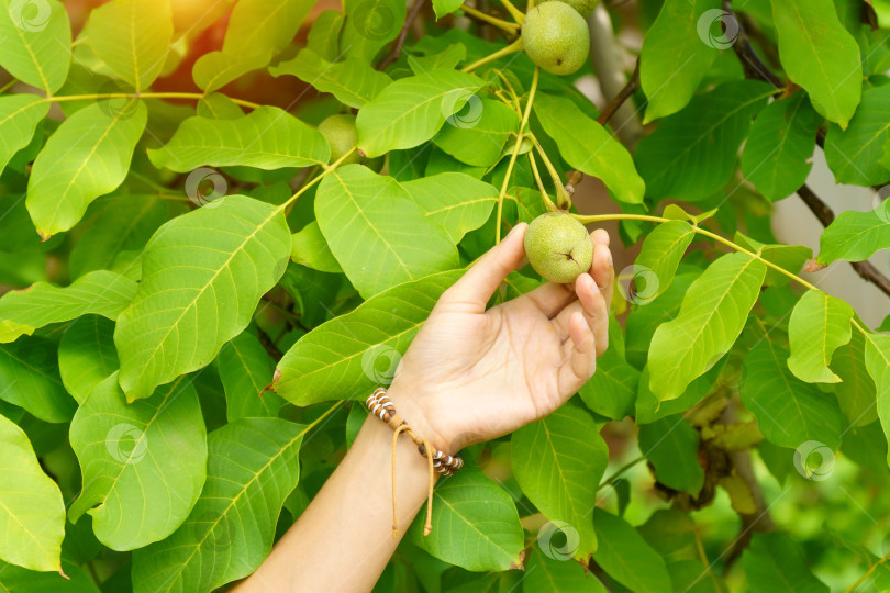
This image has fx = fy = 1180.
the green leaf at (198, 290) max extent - 15 cm
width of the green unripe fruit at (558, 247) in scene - 5 cm
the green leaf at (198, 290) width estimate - 8 cm
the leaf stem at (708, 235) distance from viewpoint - 82 cm
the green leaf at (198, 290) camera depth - 78 cm
